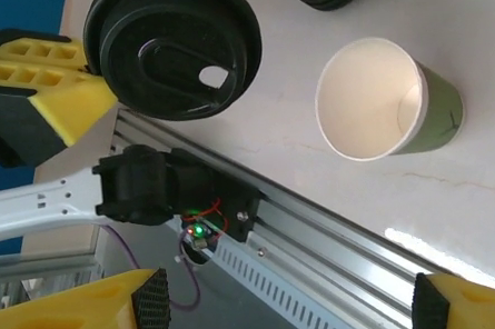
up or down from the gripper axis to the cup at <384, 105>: down
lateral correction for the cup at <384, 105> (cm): right: 8.5
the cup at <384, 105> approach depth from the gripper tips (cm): 29.5
